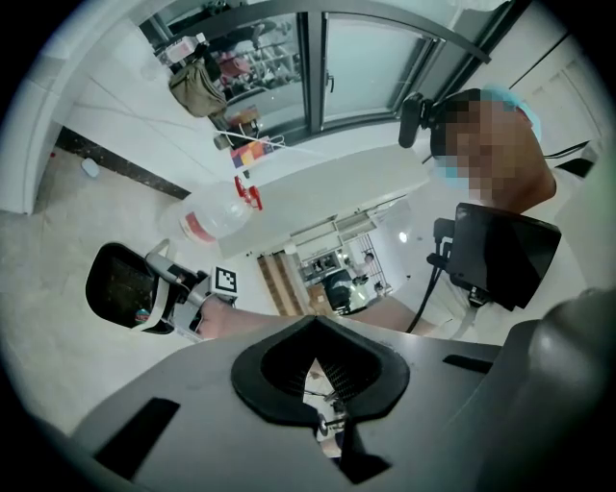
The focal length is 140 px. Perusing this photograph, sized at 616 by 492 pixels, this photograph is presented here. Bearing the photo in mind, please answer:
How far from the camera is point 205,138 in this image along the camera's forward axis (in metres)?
0.53

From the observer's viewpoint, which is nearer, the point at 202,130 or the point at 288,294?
the point at 202,130

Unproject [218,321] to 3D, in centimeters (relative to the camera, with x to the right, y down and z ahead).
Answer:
(-16.4, 13.9, 21.9)

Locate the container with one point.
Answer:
(119,283)

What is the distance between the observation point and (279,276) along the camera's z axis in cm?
177.8

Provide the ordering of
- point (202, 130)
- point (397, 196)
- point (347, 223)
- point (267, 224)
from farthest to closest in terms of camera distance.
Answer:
point (347, 223) → point (397, 196) → point (267, 224) → point (202, 130)

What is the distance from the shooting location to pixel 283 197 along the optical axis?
3.356 feet

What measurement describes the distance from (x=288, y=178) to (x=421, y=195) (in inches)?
99.31

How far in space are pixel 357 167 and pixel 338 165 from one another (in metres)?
0.15

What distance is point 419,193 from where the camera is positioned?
7.332 ft

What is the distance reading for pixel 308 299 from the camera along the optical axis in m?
2.21

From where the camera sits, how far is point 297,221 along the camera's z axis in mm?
1006

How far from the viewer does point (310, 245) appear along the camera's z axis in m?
1.25

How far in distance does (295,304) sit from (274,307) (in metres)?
0.39

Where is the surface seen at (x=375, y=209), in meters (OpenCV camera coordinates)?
(0.693, -0.374, 1.433)

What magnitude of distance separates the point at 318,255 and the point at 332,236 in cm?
20.4

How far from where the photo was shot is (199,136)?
0.48 metres

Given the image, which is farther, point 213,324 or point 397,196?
point 397,196
